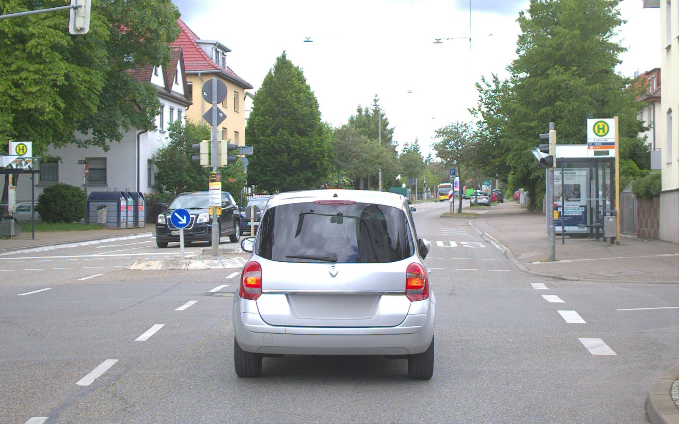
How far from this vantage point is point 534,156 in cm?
6885

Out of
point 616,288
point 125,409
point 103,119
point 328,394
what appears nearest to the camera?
point 125,409

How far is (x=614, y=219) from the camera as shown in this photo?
34351mm

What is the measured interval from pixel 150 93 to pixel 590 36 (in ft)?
86.0

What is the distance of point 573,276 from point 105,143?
31.6 meters

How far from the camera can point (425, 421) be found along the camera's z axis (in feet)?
28.0

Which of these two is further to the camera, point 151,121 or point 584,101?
point 584,101

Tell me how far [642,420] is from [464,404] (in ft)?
4.43

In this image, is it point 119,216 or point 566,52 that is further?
point 566,52

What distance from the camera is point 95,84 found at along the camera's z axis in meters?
48.1

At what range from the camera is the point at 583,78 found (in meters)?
66.8

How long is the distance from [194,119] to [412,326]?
62821 millimetres

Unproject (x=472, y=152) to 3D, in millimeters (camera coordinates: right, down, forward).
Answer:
(7977, -3230, 71668)

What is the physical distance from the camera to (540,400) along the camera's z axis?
9.49m

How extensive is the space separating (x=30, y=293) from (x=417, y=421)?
12.9m

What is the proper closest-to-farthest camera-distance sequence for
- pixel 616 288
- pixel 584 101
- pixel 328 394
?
pixel 328 394 < pixel 616 288 < pixel 584 101

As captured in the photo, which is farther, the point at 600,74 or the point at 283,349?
the point at 600,74

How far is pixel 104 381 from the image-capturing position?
1012 cm

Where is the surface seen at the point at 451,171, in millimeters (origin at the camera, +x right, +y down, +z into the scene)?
(6869, -2163, 72953)

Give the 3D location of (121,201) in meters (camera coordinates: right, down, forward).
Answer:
(-9.45, -0.26, 52.96)

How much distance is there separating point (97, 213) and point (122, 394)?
47.5 metres

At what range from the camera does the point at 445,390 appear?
9.84 metres

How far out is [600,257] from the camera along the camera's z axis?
2968 cm
